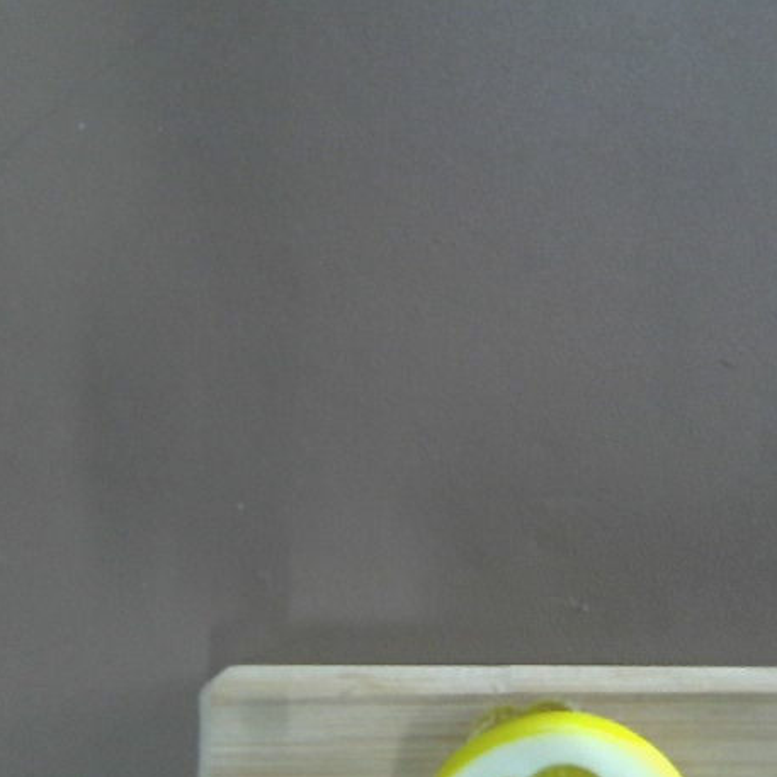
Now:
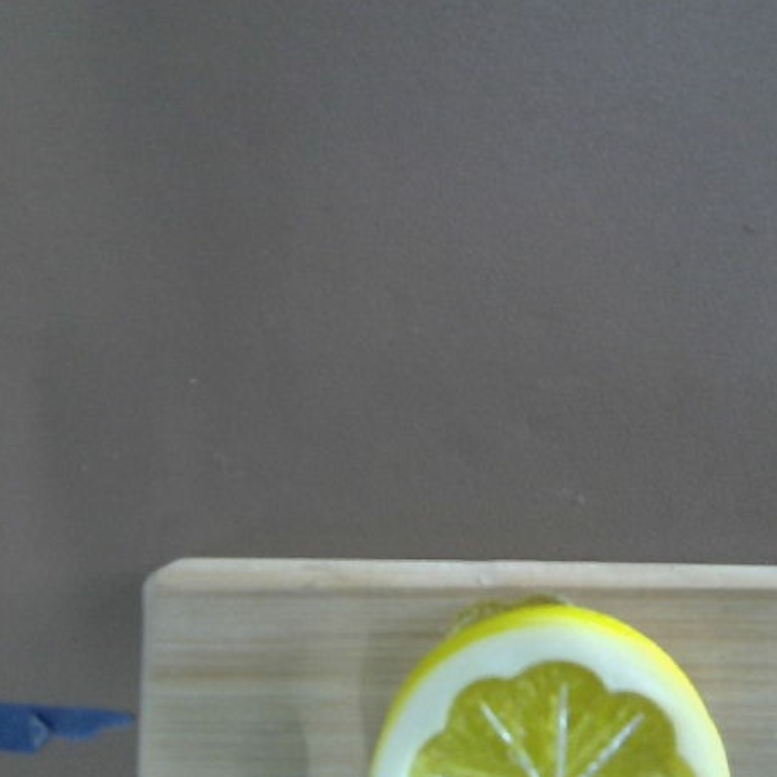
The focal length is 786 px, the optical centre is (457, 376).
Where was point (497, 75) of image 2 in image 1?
[503, 234]
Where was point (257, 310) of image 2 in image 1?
[297, 442]
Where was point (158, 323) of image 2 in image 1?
[212, 455]
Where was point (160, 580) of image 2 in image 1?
[214, 690]
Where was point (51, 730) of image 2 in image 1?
out of view
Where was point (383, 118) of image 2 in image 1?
[405, 272]
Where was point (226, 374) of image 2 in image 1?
[271, 499]
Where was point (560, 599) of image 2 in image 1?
[567, 705]
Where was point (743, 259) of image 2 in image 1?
[723, 390]
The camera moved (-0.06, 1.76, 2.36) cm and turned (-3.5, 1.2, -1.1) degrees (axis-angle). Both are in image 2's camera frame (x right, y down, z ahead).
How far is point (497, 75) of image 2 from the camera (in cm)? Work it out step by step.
Match in image 1: (503, 234)
Lens distortion: small
Without the rotation = (503, 234) rotated by (3.5, -1.2, 1.1) degrees = (490, 185)
Parallax in y = 185 - 75 = 110 px
Pixels from centre = 185 - 376 = -191 px
Depth = (focal length * move down - pixels from centre * move ahead) / parallax = (786 * 1.76 - (-191) * 2.36) / 110 = (1383.36 - (-450.76)) / 110 = 1834.12 / 110 = 16.7 cm
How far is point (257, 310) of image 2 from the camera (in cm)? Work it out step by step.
Match in image 1: (297, 442)
Lens distortion: small
Without the rotation = (297, 442) rotated by (3.5, -1.2, 1.1) degrees = (280, 391)
Parallax in y = 391 - 310 = 81 px
Pixels from centre = 391 - 376 = 15 px
Depth = (focal length * move down - pixels from centre * move ahead) / parallax = (786 * 1.76 - 15 * 2.36) / 81 = (1383.36 - 35.4) / 81 = 1347.96 / 81 = 16.6 cm
